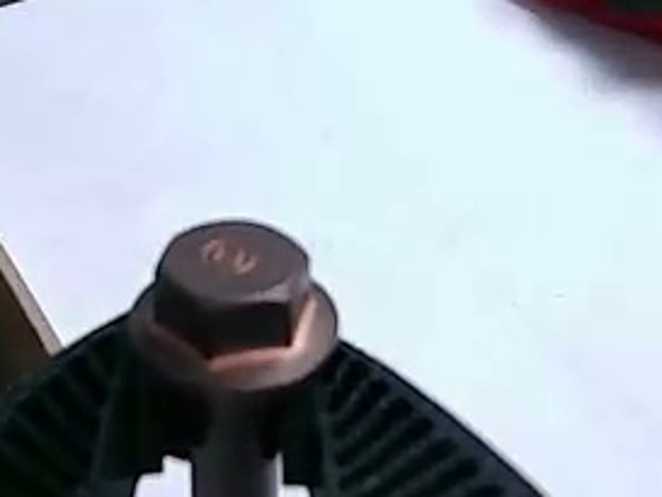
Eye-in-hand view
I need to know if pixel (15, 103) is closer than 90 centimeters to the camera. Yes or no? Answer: Yes.
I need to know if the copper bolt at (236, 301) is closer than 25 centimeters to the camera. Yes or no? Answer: Yes.
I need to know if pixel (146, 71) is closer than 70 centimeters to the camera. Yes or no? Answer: Yes.
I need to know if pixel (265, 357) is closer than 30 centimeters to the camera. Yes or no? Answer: Yes.
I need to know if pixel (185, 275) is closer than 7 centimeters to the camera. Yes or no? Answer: No.
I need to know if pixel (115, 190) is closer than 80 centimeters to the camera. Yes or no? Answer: Yes.
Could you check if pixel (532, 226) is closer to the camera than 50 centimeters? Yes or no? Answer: Yes.
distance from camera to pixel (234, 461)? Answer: Approximately 12.8 centimeters.
